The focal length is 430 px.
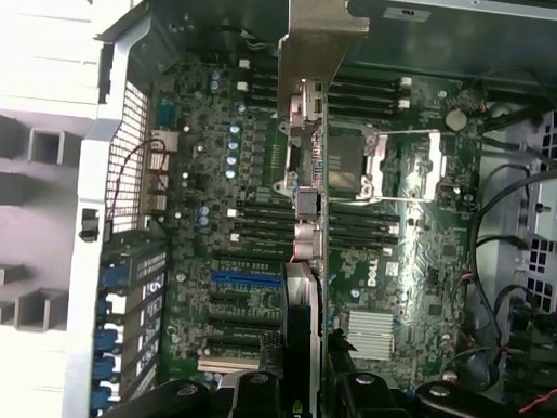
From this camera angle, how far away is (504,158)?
41.3 centimetres

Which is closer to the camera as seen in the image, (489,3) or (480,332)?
(489,3)

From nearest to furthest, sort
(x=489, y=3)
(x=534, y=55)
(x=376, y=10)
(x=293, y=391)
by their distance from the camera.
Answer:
(x=293, y=391) < (x=489, y=3) < (x=376, y=10) < (x=534, y=55)

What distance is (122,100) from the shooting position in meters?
0.26

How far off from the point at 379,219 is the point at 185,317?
205 mm

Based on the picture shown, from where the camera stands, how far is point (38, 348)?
41.9 centimetres

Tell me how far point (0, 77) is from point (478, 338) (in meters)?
0.53

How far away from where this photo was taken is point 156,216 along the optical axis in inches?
15.37

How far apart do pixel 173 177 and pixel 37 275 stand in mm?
168

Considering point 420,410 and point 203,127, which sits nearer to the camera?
point 420,410

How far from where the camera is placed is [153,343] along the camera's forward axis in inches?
14.75

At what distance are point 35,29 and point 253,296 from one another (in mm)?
335

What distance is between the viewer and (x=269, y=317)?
1.313 feet

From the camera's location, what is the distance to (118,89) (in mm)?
264

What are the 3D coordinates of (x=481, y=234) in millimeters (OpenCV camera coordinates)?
(199, 25, 411)

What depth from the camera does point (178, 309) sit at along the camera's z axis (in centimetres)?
40.1

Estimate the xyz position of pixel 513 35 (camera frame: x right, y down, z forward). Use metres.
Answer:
(0.161, -0.119, 0.289)

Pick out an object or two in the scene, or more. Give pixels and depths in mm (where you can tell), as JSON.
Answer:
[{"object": "gpu", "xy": [305, 201]}, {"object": "motherboard", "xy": [416, 276], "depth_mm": 402}, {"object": "silver bracket", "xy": [320, 38]}, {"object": "silver heatsink", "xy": [366, 330], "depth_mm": 397}]
